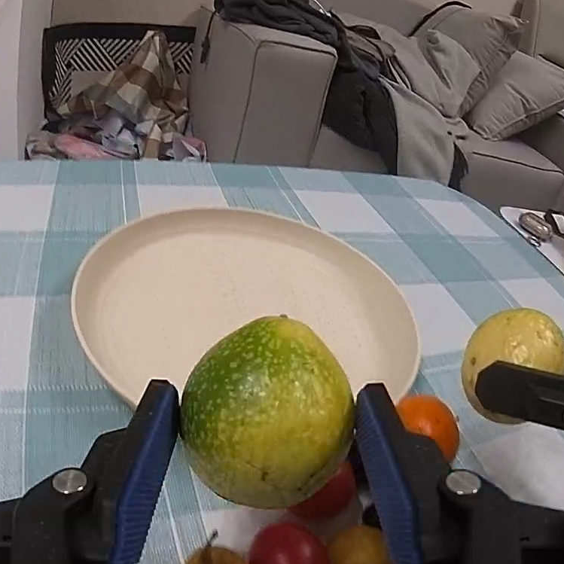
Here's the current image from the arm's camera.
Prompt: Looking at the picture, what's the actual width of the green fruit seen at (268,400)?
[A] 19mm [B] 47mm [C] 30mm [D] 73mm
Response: [B]

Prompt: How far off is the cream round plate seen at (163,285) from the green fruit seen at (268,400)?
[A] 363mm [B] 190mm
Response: [B]

